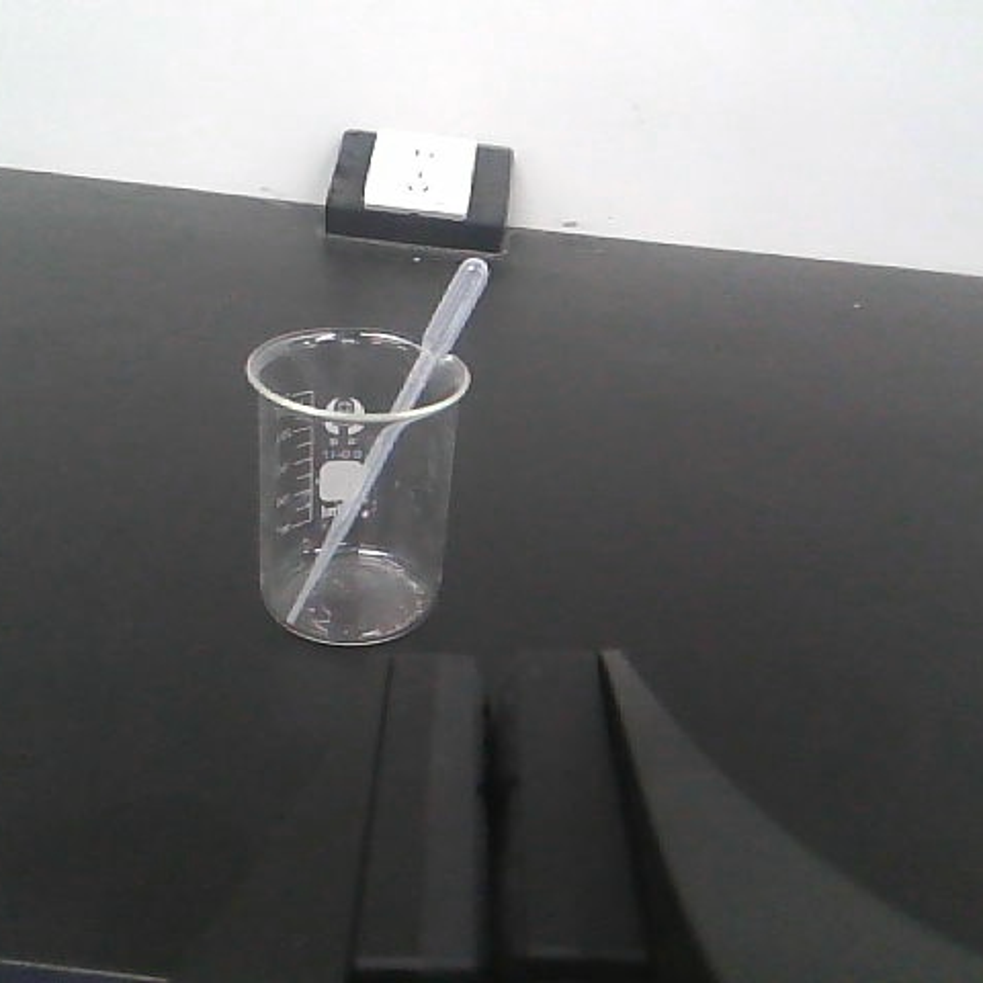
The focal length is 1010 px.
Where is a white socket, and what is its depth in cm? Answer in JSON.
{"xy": [422, 183], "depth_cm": 83.4}
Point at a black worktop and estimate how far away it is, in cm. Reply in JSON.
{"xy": [822, 515], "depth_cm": 48.9}
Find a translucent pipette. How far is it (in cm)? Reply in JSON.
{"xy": [447, 316], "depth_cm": 37.7}
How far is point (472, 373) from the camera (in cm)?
60.0
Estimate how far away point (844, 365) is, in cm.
67.1
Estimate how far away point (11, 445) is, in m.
0.47
